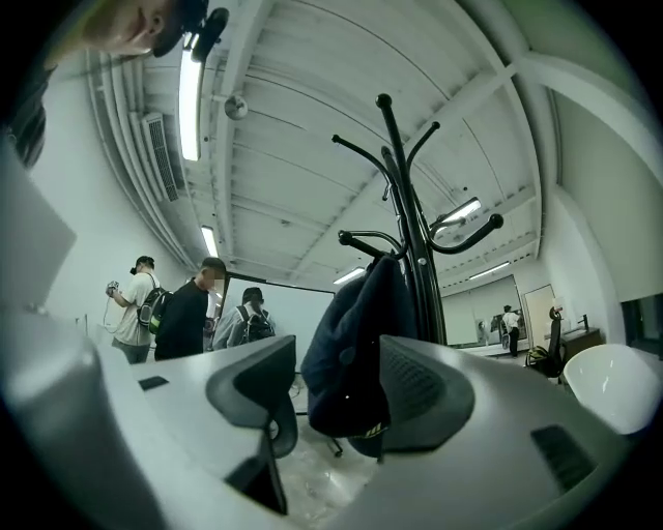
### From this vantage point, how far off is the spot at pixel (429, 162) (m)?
That's 1.44 meters.

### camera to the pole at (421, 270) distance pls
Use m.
0.23 meters from the camera.

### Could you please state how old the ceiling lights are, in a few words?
Cannot be determined from the photo.

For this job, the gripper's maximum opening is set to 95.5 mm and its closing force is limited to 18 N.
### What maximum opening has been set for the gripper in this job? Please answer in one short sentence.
The gripper's maximum opening is set to 95.5 mm.

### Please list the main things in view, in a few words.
Black coat stand, dark blue fabric item, several people, backpacks, white rounded seat.

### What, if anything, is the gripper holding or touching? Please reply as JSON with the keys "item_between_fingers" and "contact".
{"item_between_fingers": "dark blue fabric item", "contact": "unclear"}

